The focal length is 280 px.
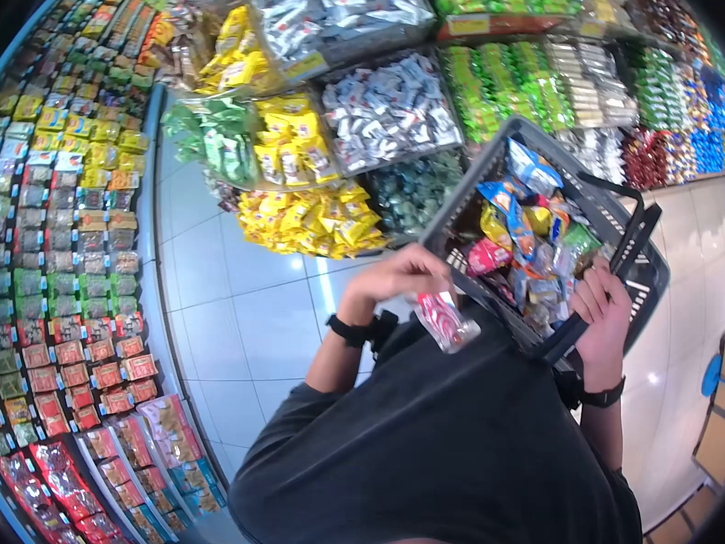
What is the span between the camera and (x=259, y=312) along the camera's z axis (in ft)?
5.598

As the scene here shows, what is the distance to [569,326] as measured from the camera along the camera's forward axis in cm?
28.7

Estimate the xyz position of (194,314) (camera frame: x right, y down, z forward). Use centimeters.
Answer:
(-125.2, 31.6, 181.5)

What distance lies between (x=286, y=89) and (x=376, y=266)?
0.498 m

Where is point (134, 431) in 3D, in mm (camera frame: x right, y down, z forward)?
(-1572, 1120, 1228)

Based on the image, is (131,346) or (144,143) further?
(144,143)

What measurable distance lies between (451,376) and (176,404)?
2.266 meters

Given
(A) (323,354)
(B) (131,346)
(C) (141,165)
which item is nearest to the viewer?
(A) (323,354)

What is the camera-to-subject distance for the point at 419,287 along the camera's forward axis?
0.328 meters

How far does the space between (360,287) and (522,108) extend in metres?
0.541

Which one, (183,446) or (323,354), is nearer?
(323,354)

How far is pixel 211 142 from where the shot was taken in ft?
2.123

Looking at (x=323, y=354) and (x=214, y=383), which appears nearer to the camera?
(x=323, y=354)

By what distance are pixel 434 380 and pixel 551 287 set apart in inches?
13.45

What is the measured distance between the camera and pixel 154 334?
5.844 feet

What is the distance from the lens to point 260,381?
1695mm

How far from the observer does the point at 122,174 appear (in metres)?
1.550

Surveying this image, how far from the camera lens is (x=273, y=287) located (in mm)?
1660

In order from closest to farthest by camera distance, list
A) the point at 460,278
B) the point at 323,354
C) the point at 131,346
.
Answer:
the point at 323,354 → the point at 460,278 → the point at 131,346

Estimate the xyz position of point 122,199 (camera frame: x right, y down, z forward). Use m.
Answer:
(-1.925, -0.593, 1.589)

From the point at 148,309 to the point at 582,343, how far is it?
2526mm

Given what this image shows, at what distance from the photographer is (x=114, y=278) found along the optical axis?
4.725 feet

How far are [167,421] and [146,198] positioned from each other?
184.8 centimetres
